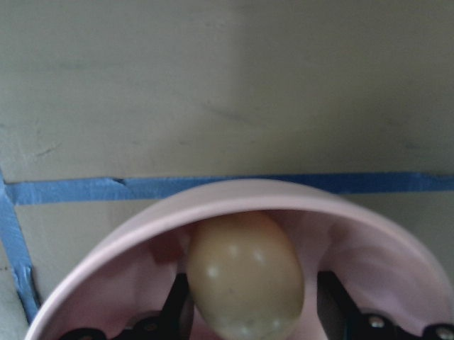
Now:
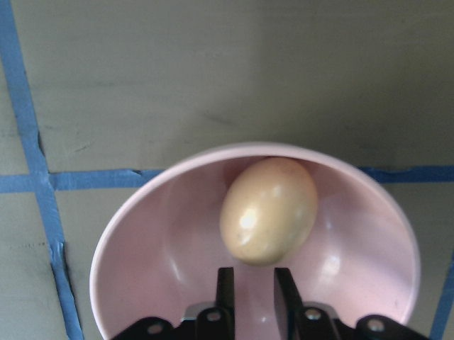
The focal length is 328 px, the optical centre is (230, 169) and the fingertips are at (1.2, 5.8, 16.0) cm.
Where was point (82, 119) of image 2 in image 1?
[43, 113]
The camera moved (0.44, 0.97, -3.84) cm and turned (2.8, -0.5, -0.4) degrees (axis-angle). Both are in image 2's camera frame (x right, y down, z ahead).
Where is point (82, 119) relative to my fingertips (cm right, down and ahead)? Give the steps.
Match in image 1: (43, 113)
Lens distortion: small
Without the rotation = (43, 113) rotated by (-2.8, 0.5, 0.4) degrees = (48, 128)
Shift in x = 48 - 82 = -34 px
Pixels from centre = 48 - 230 = -182 px
Depth = (focal length · move right - pixels from centre · move ahead) / shift = (328 · 0.44 - (-182) · (-3.84)) / (-34) = (144.32 - 698.88) / (-34) = -554.56 / (-34) = 16.3 cm
Right of the camera = (x - centre x) · depth / focal length = (82 - 230) · 16.3 / 328 = -7.4 cm
Down from the camera = (y - centre y) · depth / focal length = (119 - 169) · 16.3 / 328 = -2.5 cm
From the fingertips = (right, down, depth) - fingertips = (-7.4, -2.5, 16.3) - (1.2, 5.8, 16.0) = (-8.6, -8.3, 0.3) cm
Would the fingertips close on that exact spot? no
